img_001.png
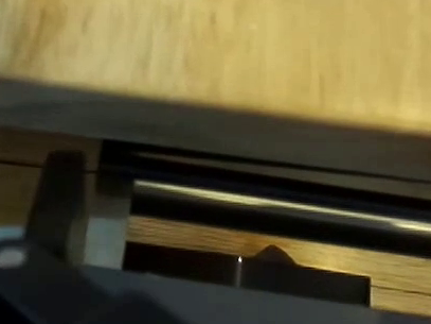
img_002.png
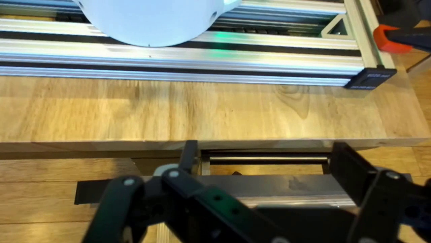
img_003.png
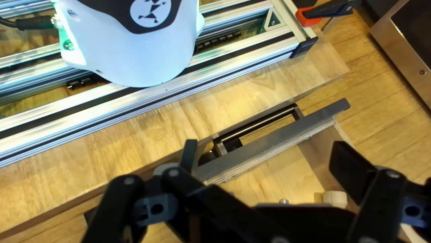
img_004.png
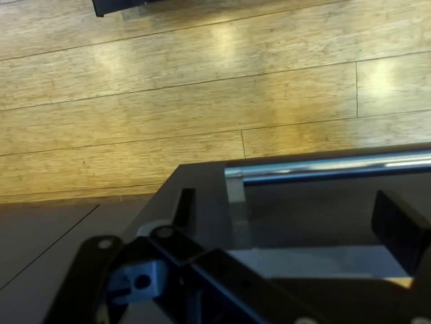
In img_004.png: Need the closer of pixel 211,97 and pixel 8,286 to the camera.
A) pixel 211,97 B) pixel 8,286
B
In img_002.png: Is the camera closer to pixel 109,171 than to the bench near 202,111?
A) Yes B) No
B
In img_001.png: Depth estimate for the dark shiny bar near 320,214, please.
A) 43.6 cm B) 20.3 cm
B
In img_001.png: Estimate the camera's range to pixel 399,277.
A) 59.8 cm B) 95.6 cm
B
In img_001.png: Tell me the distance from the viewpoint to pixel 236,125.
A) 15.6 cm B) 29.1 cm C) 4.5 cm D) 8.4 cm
A
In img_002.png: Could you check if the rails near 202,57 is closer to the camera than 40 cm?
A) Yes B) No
A
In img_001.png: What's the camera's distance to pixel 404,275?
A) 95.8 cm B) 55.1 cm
A
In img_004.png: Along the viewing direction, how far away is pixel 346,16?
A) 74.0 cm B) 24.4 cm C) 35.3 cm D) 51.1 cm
A
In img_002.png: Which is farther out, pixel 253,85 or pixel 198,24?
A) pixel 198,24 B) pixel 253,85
B
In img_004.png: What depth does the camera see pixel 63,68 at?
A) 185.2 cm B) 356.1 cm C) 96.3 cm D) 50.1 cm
C
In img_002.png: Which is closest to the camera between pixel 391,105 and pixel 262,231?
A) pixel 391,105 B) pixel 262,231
B
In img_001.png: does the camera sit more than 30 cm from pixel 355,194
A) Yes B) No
B
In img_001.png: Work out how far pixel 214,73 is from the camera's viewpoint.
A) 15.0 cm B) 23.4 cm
A
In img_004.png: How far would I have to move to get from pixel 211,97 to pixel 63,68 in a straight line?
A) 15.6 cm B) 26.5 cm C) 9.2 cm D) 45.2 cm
D
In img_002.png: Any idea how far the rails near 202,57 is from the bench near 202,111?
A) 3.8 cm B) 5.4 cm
B
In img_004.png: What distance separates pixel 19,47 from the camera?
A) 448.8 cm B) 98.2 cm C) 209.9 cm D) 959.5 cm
B
